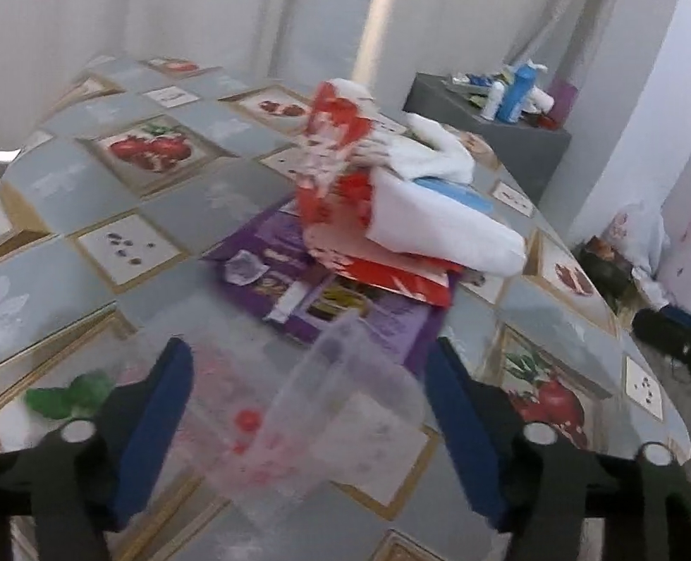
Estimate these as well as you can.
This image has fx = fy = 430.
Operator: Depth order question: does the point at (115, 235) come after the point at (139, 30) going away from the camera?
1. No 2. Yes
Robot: 1
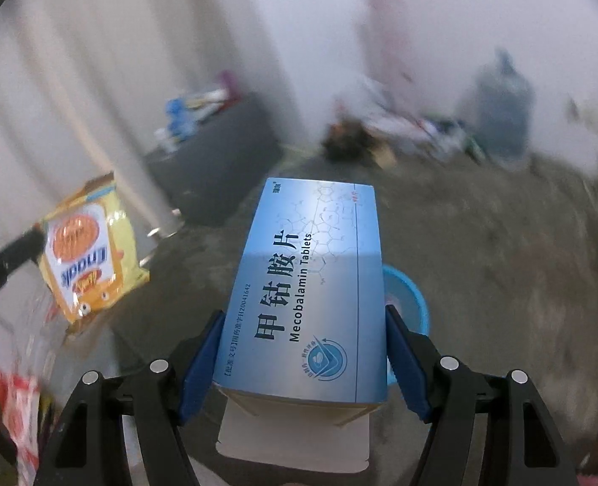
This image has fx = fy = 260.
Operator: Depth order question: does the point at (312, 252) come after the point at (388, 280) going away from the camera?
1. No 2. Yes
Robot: 1
